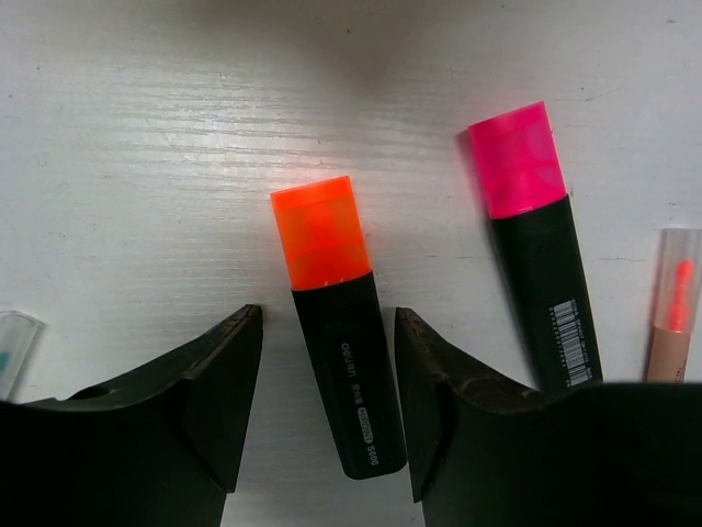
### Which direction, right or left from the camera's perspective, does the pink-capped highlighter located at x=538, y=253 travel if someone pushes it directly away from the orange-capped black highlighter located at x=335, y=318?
right

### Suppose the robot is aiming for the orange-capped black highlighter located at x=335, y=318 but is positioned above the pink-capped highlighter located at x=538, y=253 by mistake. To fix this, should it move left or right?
left

